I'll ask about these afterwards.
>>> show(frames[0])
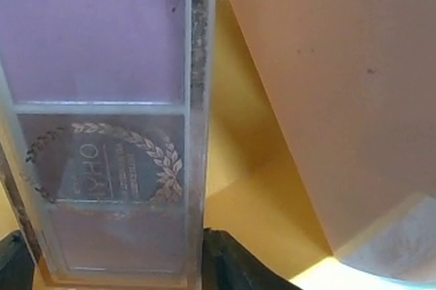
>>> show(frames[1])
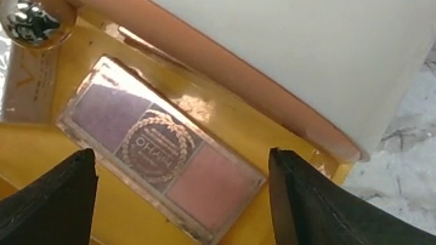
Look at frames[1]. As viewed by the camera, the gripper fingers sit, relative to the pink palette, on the right.
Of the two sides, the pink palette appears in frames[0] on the left.
